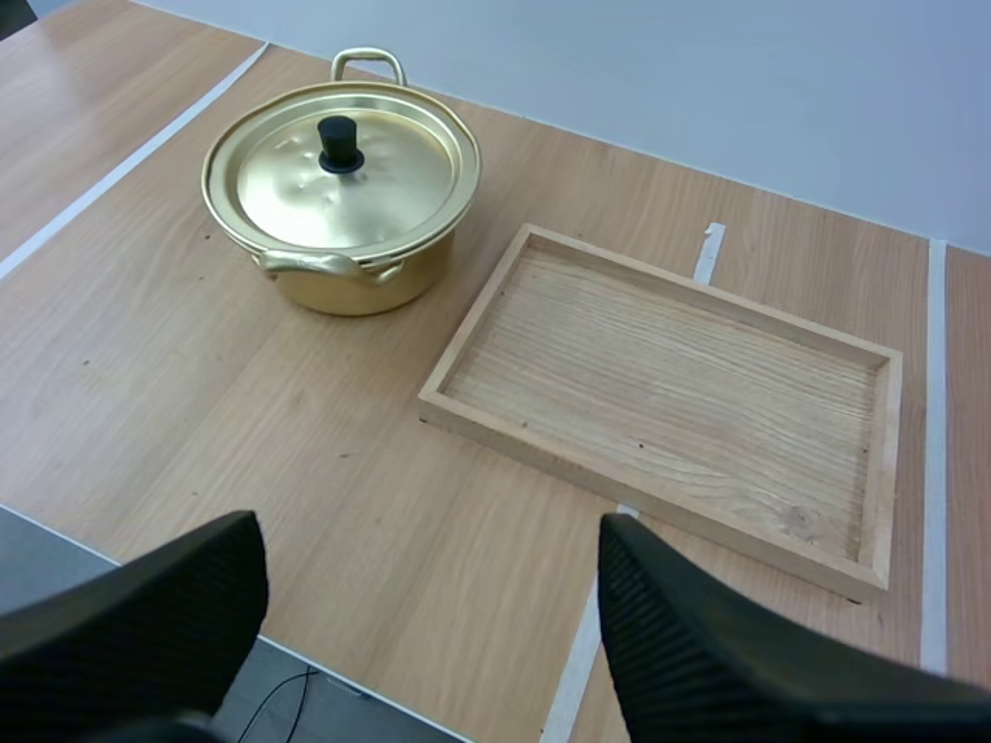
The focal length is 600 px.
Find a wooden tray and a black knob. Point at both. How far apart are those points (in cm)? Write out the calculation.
Wooden tray: at (734, 418), depth ≈ 36.0 cm
Black knob: at (342, 155), depth ≈ 35.4 cm
Offset across the image ≈ 28.2 cm
Depth offset = 36.0 - 35.4 = 0.6 cm
Total distance = √(offset across the image² + depth offset²) = √(28.2² + 0.6²) = 28.2 cm
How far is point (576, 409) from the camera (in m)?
0.359
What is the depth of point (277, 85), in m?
0.536
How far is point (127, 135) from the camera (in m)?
0.490
